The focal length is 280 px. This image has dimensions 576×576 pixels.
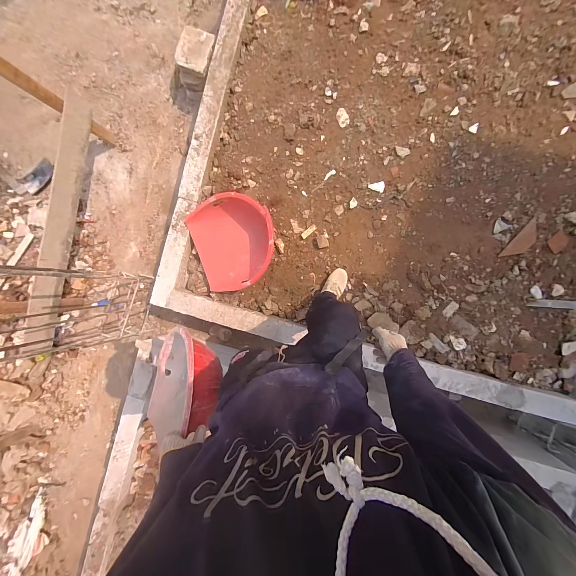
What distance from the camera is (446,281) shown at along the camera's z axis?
4.357 ft

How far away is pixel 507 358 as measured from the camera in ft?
4.45

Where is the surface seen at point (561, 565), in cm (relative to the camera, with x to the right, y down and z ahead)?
(18.6, 18.9, 18.7)

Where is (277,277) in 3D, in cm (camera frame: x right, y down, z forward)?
(-5.1, -5.1, 138.1)

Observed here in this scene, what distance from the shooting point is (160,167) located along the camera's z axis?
70.86 inches

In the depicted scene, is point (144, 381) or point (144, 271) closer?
point (144, 381)

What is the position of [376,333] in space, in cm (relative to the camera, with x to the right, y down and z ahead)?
(24.9, 12.8, 77.9)

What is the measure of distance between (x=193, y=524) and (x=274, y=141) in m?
1.47

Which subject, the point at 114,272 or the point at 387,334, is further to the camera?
the point at 114,272

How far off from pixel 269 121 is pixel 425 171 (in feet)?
2.60

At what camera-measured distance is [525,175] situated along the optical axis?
4.203 feet

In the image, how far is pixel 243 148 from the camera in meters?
1.39

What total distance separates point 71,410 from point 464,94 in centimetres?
309.9

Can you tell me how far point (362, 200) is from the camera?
133.9cm

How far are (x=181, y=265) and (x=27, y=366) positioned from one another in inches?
52.28

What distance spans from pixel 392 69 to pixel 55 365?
8.610ft

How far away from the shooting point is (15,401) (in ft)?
5.82

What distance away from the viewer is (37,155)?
1995 mm

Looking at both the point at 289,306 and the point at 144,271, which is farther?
the point at 144,271

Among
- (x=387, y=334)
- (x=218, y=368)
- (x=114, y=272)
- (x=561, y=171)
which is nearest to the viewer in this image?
(x=387, y=334)

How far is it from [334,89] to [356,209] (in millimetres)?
586

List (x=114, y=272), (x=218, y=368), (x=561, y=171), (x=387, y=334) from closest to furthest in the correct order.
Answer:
(x=387, y=334) → (x=218, y=368) → (x=561, y=171) → (x=114, y=272)

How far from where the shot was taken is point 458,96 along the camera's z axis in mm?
1308
